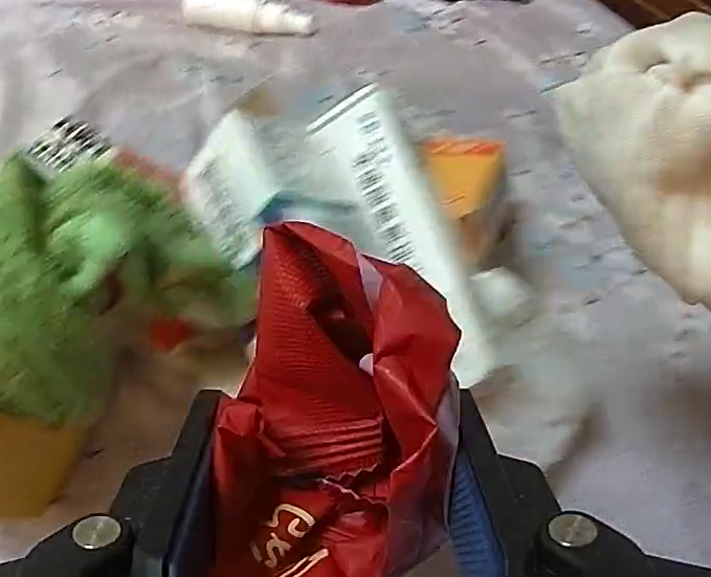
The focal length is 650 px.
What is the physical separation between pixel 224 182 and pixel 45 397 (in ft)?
0.289

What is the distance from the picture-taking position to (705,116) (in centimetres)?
10.4

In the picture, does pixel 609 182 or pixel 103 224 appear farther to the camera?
pixel 103 224

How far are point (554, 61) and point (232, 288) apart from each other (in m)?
0.384

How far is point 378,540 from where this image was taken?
3.50 inches

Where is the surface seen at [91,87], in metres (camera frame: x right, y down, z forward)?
(-0.165, -0.124, 0.365)

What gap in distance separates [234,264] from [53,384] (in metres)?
0.058

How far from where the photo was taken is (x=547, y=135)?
373mm

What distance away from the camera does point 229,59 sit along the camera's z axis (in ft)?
1.337

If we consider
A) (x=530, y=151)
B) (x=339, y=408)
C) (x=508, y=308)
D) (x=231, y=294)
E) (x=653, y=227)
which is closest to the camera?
(x=339, y=408)

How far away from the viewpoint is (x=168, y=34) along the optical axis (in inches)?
16.92

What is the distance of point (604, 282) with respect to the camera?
280 millimetres

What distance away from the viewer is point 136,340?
0.631ft

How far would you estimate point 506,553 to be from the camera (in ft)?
0.256

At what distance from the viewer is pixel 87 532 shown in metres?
0.076

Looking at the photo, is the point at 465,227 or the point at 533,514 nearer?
the point at 533,514

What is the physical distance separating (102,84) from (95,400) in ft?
0.902

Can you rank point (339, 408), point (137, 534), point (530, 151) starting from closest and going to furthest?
point (137, 534)
point (339, 408)
point (530, 151)

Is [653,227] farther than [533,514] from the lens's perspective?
Yes

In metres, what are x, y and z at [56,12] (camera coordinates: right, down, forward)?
(-0.244, -0.222, 0.448)

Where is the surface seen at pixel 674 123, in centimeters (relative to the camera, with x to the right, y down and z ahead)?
(6.0, -3.0, 10.8)

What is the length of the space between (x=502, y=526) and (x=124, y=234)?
11.2 cm

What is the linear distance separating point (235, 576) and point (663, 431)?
0.607ft
